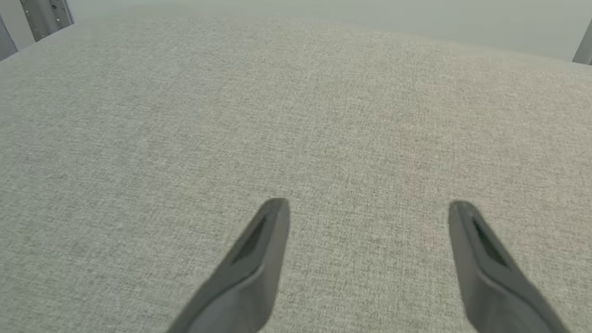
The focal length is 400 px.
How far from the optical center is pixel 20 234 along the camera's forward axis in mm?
201

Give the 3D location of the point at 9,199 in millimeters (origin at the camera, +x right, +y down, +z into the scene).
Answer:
(-144, 17, 218)

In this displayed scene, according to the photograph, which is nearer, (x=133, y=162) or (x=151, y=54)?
(x=133, y=162)

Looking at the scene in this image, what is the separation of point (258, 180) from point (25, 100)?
186mm

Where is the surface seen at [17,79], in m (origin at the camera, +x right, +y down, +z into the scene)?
(-0.206, -0.065, 0.326)

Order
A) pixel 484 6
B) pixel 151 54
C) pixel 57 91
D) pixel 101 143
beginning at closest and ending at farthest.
1. pixel 101 143
2. pixel 57 91
3. pixel 151 54
4. pixel 484 6

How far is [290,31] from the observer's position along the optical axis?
1.272ft

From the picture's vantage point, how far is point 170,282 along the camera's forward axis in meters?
0.18

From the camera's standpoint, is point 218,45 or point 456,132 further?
point 218,45

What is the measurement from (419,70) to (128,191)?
234mm

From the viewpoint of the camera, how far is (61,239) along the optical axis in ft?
0.65

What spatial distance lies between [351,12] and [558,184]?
569 mm

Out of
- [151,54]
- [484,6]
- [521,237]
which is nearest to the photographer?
[521,237]

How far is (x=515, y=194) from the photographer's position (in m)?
0.21

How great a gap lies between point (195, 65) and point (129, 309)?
209 millimetres

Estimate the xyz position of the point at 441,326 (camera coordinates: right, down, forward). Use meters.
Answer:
(0.060, 0.067, 0.155)

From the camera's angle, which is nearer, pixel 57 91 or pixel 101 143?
pixel 101 143

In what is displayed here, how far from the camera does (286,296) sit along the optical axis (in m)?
0.17

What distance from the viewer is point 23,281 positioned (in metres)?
0.18

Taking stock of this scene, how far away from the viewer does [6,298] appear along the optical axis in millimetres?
175

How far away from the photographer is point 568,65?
35.9 cm

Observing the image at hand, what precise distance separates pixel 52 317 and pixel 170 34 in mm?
280

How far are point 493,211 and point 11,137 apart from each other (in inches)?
11.15
